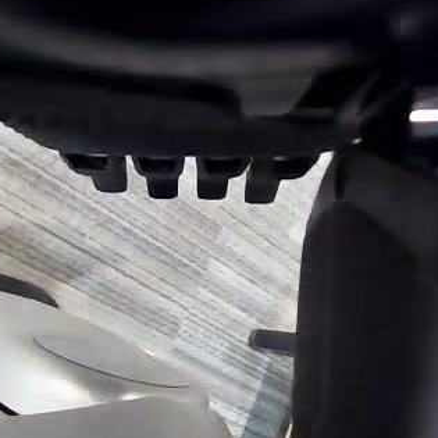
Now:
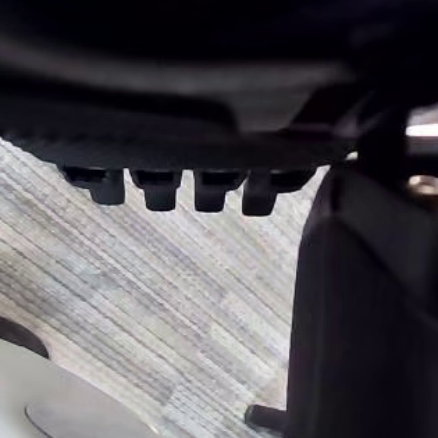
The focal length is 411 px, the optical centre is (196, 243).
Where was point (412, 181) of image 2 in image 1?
moved
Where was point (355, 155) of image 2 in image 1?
on the gripper
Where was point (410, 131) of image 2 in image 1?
moved
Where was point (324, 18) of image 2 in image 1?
on the gripper
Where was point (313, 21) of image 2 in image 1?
on the gripper
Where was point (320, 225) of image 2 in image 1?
on the gripper
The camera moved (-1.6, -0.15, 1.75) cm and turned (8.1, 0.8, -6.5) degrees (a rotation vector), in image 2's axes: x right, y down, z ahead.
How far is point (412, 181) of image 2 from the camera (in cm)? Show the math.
Match in image 1: it moved, so can't triangulate
Depth: about 4.9 cm
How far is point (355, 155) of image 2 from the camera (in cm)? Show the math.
Match in image 1: it moves with the camera, so can't triangulate
Depth: about 5.7 cm
